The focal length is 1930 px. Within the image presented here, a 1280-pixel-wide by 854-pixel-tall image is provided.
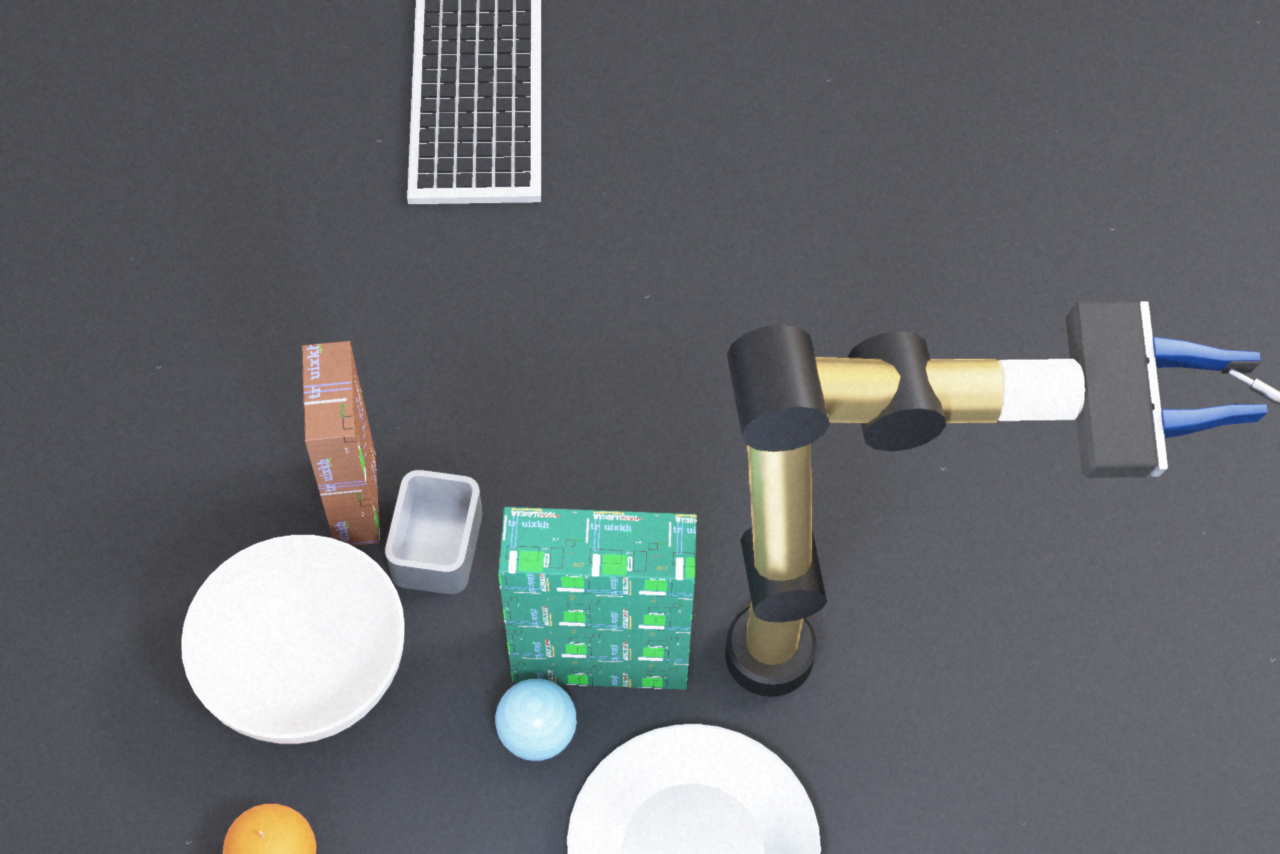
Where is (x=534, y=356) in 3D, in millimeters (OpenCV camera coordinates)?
(-99, -66, 1806)

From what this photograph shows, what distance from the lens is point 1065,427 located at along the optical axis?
177.1 cm

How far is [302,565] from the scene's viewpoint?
1652 mm

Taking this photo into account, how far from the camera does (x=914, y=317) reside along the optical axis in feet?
6.008

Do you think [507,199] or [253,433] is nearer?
[253,433]

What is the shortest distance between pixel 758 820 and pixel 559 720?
183mm

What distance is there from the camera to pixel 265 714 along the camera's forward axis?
1.613m

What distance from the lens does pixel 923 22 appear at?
2018 millimetres

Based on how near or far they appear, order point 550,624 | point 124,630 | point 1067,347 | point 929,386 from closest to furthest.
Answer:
point 929,386 → point 550,624 → point 124,630 → point 1067,347

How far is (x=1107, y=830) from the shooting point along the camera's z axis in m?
1.579

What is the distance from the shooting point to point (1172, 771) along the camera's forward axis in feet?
5.265

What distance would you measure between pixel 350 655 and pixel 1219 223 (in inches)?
36.95

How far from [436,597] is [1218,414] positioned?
2.270ft

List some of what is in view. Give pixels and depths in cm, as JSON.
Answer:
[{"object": "tray", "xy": [434, 532], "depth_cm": 170.8}, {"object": "plug", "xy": [1259, 387], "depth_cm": 134.8}]

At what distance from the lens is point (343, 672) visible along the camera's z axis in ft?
5.378

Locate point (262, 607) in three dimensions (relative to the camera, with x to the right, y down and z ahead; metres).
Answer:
(-0.324, 0.155, 1.655)

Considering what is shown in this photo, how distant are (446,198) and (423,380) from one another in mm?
203

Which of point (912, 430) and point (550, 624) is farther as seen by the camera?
point (550, 624)
